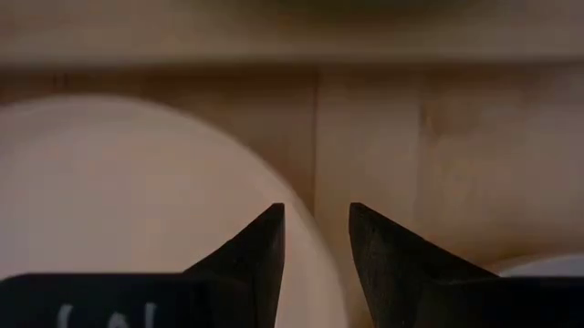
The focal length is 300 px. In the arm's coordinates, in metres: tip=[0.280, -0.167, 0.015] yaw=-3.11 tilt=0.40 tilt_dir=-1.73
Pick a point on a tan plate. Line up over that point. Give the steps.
Tan plate: at (132, 187)
Spot straight below the gripper: (315, 213)
Gap right in the image ≈ -0.076 m
Gap up in the image ≈ 0.011 m
Image right, in the arm's axes = (cos(yaw), sin(yaw)) = (cos(-3.11), sin(-3.11)) = (-1.000, -0.032)
Image up, in the arm's axes = (-sin(yaw), cos(yaw)) = (0.032, -1.000)
Move = gap right · image right + gap up · image up = -0.076 · (-1.000, -0.032) + 0.011 · (0.032, -1.000) = (0.076, -0.009) m
Goal = tip + move = (0.280, -0.167) + (0.076, -0.009) = (0.356, -0.176) m
Distance to move = √(0.076² + (-0.009)²) = 0.077 m
Already lined up (within 0.02 m)? 0.077 ≥ 0.02, so no
